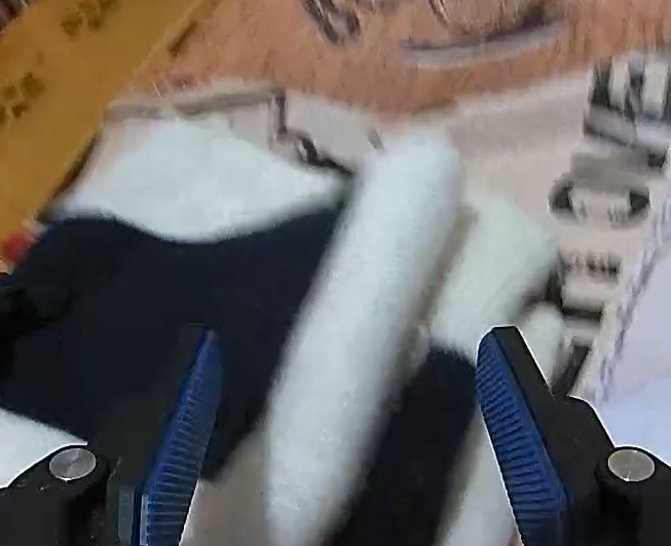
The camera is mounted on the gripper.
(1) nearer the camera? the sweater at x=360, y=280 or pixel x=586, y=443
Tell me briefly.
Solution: Going with pixel x=586, y=443.
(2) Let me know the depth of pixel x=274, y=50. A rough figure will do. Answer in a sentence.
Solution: It's roughly 42 cm from the lens.
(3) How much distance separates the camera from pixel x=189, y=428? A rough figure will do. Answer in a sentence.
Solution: It's roughly 10 cm from the lens.
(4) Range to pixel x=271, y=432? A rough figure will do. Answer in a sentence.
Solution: Pixel x=271, y=432 sits about 14 cm away.
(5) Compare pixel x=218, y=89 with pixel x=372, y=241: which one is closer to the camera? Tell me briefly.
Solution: Going with pixel x=372, y=241.
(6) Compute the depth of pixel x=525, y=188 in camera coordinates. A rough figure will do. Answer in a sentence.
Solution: Its depth is about 25 cm.
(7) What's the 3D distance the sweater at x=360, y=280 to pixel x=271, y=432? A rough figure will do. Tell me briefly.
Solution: Roughly 4 cm in a straight line.
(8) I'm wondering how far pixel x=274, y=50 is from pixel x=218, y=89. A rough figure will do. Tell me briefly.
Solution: About 5 cm.
